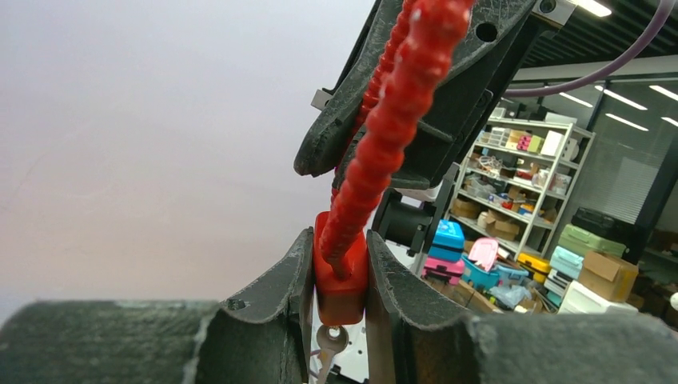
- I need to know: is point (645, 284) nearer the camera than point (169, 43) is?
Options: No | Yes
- No
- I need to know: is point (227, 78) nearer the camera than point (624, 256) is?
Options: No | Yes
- Yes
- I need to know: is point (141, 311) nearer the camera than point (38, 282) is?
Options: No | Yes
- Yes
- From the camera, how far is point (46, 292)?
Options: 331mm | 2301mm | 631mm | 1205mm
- 631mm
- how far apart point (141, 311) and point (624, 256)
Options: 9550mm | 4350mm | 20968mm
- 4350mm
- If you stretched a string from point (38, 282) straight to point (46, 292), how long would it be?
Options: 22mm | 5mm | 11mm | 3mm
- 22mm
